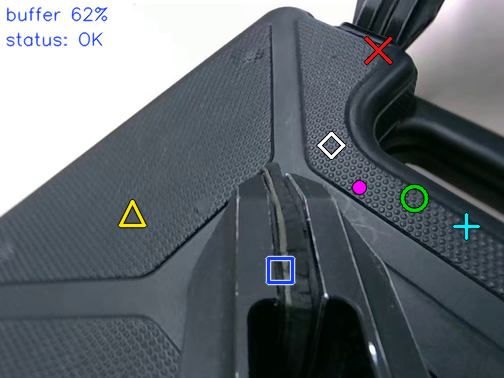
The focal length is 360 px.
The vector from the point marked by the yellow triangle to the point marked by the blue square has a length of 6 cm.
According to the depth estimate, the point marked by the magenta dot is 10 cm from the camera.
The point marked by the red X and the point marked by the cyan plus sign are 8 cm apart.
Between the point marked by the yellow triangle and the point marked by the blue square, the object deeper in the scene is the point marked by the yellow triangle.
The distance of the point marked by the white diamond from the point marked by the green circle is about 3 cm.
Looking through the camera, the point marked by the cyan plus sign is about 9 cm away.
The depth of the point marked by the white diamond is 11 cm.
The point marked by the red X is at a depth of 14 cm.
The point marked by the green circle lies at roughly 10 cm from the camera.
